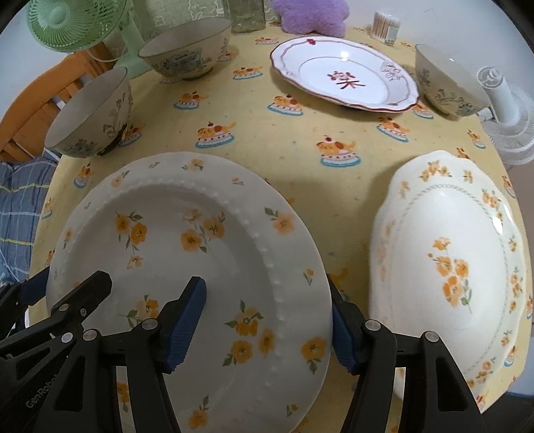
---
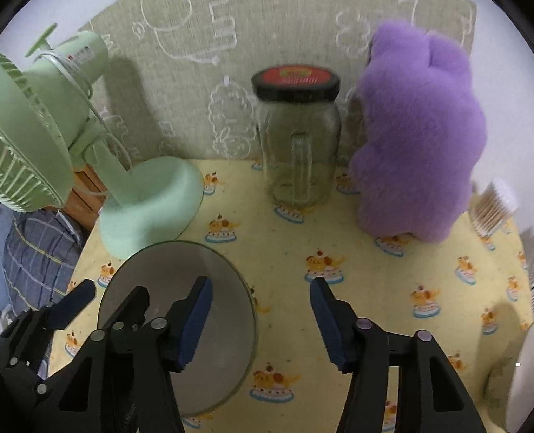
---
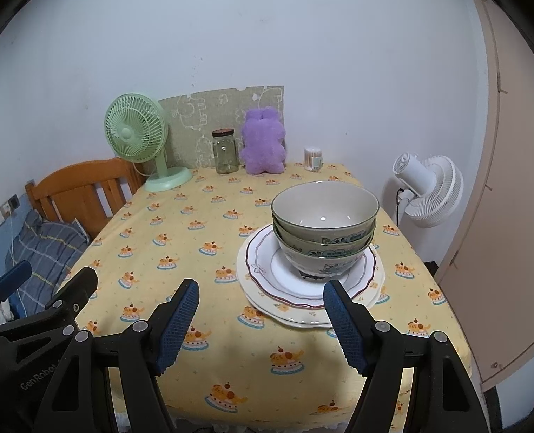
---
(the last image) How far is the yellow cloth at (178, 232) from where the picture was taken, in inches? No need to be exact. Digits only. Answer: 17
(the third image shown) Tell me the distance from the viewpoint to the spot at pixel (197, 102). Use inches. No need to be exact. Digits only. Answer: 25
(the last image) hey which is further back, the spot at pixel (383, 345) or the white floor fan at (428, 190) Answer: white floor fan at (428, 190)
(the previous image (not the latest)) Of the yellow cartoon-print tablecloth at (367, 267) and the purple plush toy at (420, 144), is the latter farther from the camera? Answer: No
